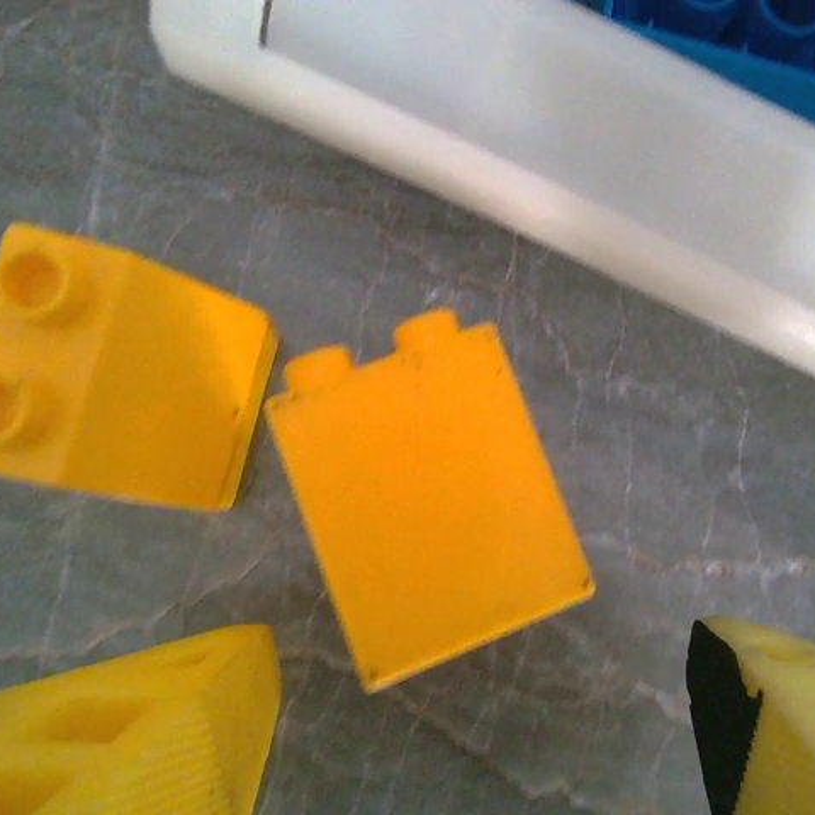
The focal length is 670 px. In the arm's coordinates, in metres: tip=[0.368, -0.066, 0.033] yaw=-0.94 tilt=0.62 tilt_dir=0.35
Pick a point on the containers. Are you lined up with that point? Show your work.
Containers: pixel (613, 138)
Where the gripper would land, going straight down: (455, 628)
Error right in the image: about 0.015 m
Error up in the image: about 0.067 m
Image right, in the arm's axes = (cos(yaw), sin(yaw)) = (cos(-0.94), sin(-0.94)) = (0.590, -0.808)
Image up, in the arm's axes = (-sin(yaw), cos(yaw)) = (0.808, 0.590)
Move = error right * image right + error up * image up = 0.015 * (0.590, -0.808) + 0.067 * (0.808, 0.590) = (0.063, 0.027) m
Target = tip + move = (0.368, -0.066) + (0.063, 0.027) = (0.431, -0.039) m
Distance to move = sqrt(0.063^2 + 0.027^2) = 0.069 m
Lined up (within 0.02 m)? 0.069 >= 0.02, so no
